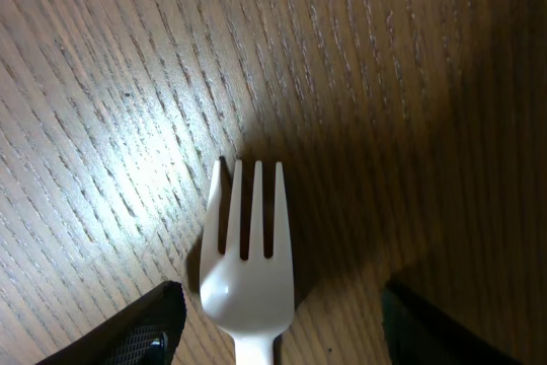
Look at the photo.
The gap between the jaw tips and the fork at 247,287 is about 1.4 centimeters.
